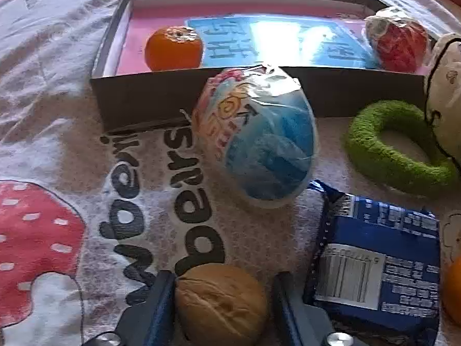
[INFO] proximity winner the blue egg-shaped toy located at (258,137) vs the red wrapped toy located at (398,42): the blue egg-shaped toy
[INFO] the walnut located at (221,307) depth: 101 mm
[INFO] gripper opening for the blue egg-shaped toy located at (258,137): 46 mm
